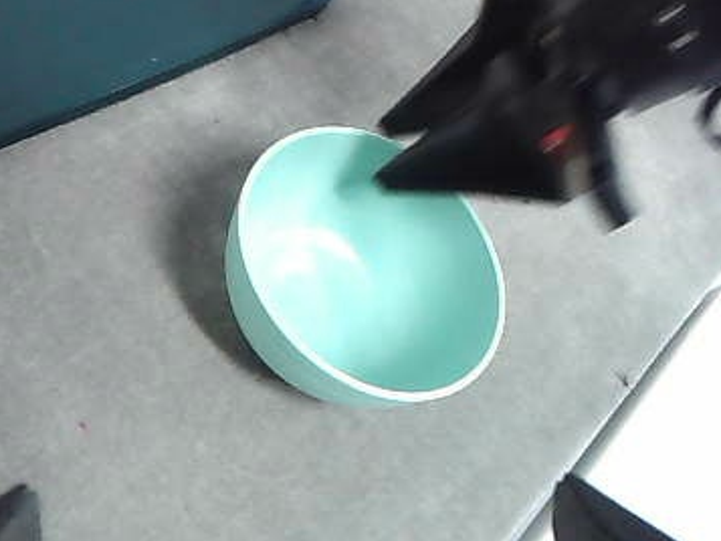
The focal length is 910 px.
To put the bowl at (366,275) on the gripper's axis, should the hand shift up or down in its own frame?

Down.

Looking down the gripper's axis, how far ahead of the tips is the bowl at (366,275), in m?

~0.290 m.

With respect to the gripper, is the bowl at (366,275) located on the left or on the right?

Right.

